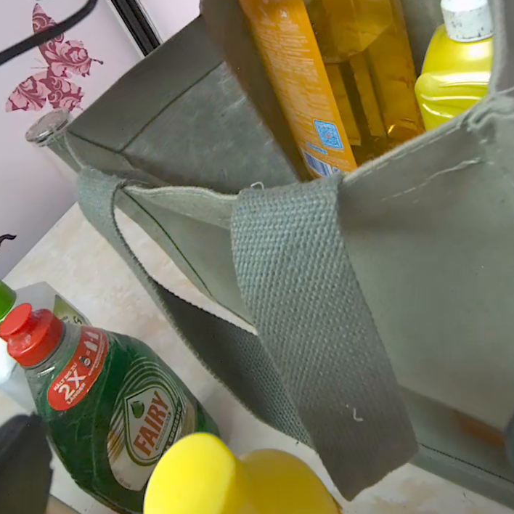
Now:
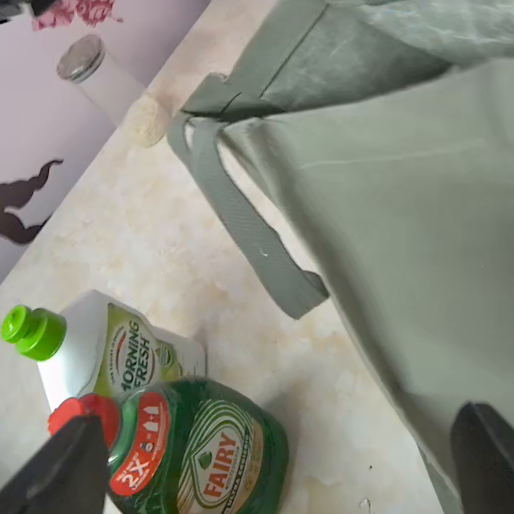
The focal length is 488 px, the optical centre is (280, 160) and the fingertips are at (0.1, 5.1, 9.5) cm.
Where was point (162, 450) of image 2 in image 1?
[99, 370]
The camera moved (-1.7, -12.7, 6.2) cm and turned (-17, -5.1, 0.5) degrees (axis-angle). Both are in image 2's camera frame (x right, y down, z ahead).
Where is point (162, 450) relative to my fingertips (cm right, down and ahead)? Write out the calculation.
Match in image 1: (99, 370)
Lens distortion: small
With the camera's turn undone = (99, 370) rotated by (17, 5.1, -0.5) degrees = (160, 212)
Parallax in y = 212 - 450 = -238 px
Pixels from centre = 212 - 160 = 52 px
Depth = (focal length · move down - pixels from centre · move ahead) / parallax = (488 · (-12.7) - 52 · 6.2) / (-238) = (-6197.6 - 322.4) / (-238) = -6520 / (-238) = 27.4 cm
Right of the camera ≈ -6.7 cm
Down from the camera ≈ 15.2 cm
Offset = (right, down, depth) - fingertips = (-6.7, 15.2, 27.4) - (0.1, 5.1, 9.5) = (-6.8, 10.1, 17.9) cm
Between the fingers? no
